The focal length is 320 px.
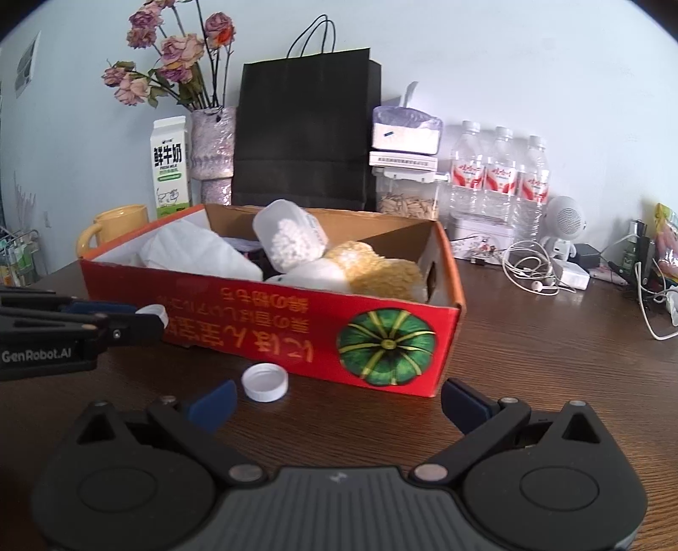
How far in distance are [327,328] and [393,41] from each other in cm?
57.3

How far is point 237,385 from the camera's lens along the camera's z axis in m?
0.204

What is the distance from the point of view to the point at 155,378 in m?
0.201

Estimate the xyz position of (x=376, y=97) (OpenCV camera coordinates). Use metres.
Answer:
(0.061, -0.348, 0.442)

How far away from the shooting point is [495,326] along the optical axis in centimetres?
28.9

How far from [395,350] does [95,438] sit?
16.1cm

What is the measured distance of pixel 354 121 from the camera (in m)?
0.433

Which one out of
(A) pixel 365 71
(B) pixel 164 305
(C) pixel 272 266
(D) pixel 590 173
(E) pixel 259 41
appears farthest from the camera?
(E) pixel 259 41

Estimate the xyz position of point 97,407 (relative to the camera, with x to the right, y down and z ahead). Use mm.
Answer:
(-71, 29, 68)

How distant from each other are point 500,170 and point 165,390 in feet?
1.834

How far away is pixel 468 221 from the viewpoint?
1.430 feet

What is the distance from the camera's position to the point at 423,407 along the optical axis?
0.637ft

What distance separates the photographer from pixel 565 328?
0.948 feet

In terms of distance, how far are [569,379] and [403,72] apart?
55.8 cm

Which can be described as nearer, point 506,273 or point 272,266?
point 272,266

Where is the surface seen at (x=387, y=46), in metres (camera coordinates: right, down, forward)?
(0.089, -0.487, 0.438)

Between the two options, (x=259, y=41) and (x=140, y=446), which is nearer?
(x=140, y=446)

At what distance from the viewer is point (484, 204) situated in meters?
0.492

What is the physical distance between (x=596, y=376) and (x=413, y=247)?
0.260 metres

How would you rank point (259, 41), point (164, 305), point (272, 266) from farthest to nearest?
point (259, 41), point (272, 266), point (164, 305)

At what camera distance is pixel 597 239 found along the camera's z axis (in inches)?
18.68

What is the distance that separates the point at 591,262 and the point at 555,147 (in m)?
0.227

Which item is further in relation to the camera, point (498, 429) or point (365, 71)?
point (365, 71)
